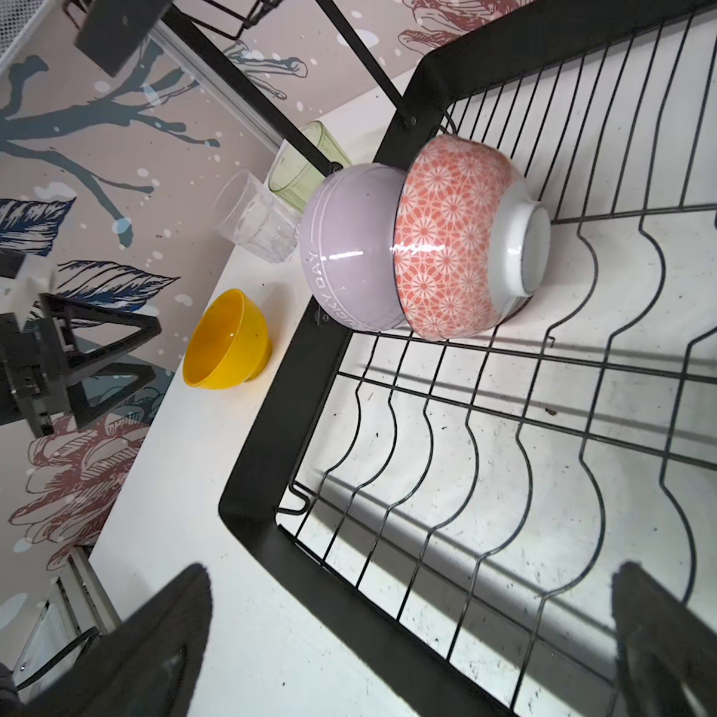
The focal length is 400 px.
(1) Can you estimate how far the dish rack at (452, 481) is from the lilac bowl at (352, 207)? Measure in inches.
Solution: 6.8 in
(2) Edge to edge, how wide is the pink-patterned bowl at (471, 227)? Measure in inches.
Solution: 3.4 in
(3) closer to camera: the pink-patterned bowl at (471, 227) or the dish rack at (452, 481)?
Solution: the pink-patterned bowl
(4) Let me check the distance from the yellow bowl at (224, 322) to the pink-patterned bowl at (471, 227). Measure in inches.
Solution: 15.4 in
